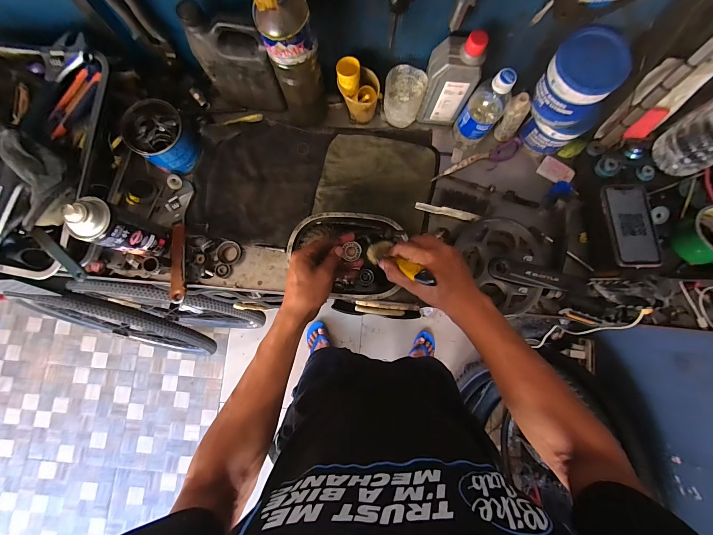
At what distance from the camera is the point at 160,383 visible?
1.36m

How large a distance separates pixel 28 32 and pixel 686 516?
167.0 cm

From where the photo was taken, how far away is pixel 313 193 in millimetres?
598

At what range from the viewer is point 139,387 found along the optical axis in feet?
4.46

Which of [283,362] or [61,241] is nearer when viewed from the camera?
[283,362]

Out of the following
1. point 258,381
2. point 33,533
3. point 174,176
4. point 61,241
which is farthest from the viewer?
point 33,533

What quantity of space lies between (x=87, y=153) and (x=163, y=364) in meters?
1.15

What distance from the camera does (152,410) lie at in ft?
4.44

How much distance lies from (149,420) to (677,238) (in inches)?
72.17

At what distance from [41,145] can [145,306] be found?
0.82m

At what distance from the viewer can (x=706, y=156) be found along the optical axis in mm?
508

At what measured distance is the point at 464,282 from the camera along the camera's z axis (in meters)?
0.41

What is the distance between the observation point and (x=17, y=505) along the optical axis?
129.6 cm

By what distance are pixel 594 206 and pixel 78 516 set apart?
2.10 m

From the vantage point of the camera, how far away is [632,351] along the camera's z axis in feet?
2.93

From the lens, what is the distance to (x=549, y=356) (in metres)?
1.07

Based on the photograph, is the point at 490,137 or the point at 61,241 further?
the point at 490,137

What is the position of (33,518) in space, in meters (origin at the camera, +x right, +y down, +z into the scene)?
(-1.358, 1.057, 1.287)

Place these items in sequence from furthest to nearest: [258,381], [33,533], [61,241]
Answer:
[33,533]
[61,241]
[258,381]

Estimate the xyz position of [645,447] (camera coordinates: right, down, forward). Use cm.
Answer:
(78.6, 49.0, 83.3)

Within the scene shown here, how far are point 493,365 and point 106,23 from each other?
0.80 m

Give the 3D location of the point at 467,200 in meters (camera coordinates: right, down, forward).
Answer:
(0.212, -0.127, 0.584)

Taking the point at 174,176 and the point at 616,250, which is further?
the point at 174,176
